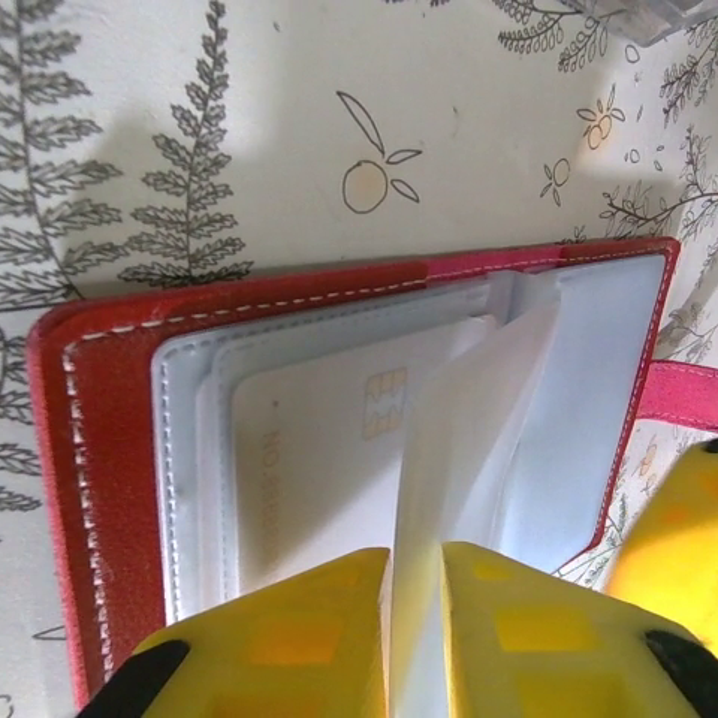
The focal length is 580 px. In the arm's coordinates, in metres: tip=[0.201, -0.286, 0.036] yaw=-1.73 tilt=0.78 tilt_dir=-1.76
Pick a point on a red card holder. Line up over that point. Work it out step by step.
Red card holder: pixel (94, 449)
Spot straight below the gripper: (351, 523)
Error right in the image ≈ -0.035 m
Error up in the image ≈ 0.034 m
Image right, in the arm's axes = (cos(yaw), sin(yaw)) = (cos(-1.73), sin(-1.73)) = (-0.159, -0.987)
Image up, in the arm's axes = (-sin(yaw), cos(yaw)) = (0.987, -0.159)
Move = error right × image right + error up × image up = -0.035 × (-0.159, -0.987) + 0.034 × (0.987, -0.159) = (0.039, 0.029) m
Target = tip + move = (0.201, -0.286) + (0.039, 0.029) = (0.240, -0.257) m
Distance to move = √(0.039² + 0.029²) = 0.049 m
Lined up to begin with (within 0.02 m)? 0.049 ≥ 0.02, so no
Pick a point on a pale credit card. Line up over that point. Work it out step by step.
Pale credit card: pixel (314, 456)
Spot straight below the gripper: (351, 523)
Error right in the image ≈ -0.006 m
Error up in the image ≈ 0.018 m
Image right, in the arm's axes = (cos(yaw), sin(yaw)) = (cos(-1.73), sin(-1.73)) = (-0.159, -0.987)
Image up, in the arm's axes = (-sin(yaw), cos(yaw)) = (0.987, -0.159)
Move = error right × image right + error up × image up = -0.006 × (-0.159, -0.987) + 0.018 × (0.987, -0.159) = (0.019, 0.003) m
Target = tip + move = (0.201, -0.286) + (0.019, 0.003) = (0.220, -0.283) m
Distance to move = √(0.019² + 0.003²) = 0.019 m
Lined up to begin with (within 0.02 m)? 0.019 < 0.02, so yes
